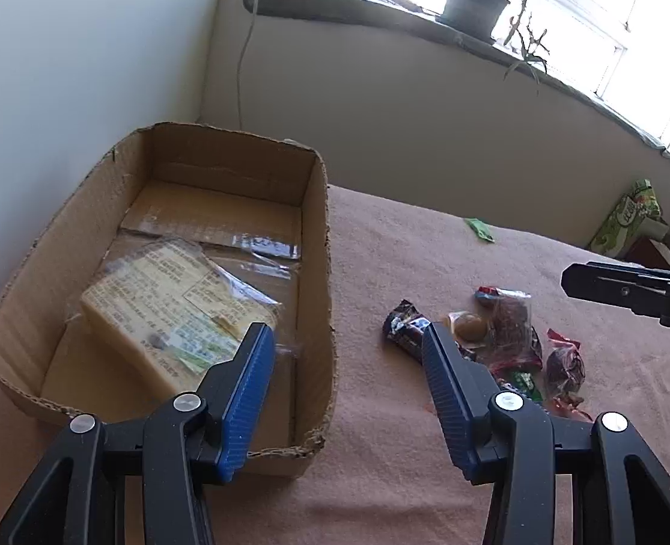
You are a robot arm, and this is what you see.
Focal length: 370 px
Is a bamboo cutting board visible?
No

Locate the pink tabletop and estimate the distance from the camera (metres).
(x=476, y=257), 0.37 m

